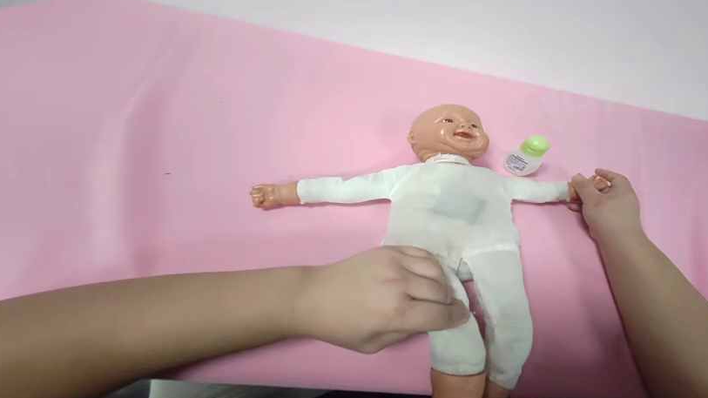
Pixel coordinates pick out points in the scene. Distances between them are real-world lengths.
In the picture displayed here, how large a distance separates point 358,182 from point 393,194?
0.05 meters

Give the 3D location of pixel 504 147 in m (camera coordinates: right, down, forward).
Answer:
(0.280, -0.128, 0.458)

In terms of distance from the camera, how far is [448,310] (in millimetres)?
228

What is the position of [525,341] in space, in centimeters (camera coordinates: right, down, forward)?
(15.6, 17.7, 23.7)

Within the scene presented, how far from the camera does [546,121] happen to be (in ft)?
1.66

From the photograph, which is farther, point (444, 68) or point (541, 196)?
point (444, 68)

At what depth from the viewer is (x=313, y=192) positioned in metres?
0.38

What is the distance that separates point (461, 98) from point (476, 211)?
41.5cm

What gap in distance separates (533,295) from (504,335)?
10.4cm

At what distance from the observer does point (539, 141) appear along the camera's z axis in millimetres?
342

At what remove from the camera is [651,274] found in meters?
0.24

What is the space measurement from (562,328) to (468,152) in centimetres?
30.3

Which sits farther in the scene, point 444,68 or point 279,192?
point 444,68

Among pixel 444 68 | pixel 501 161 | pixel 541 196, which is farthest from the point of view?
pixel 444 68

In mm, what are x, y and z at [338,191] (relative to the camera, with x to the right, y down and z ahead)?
(-19, -15, 383)

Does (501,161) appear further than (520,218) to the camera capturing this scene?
Yes

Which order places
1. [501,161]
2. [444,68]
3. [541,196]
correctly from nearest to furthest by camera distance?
[541,196] < [501,161] < [444,68]

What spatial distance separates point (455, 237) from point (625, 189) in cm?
27.1

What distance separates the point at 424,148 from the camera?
0.36 m

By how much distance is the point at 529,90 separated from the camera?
0.59 m

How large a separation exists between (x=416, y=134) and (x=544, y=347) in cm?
37.4

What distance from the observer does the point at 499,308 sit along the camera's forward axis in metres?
0.25

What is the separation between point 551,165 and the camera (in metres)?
0.43
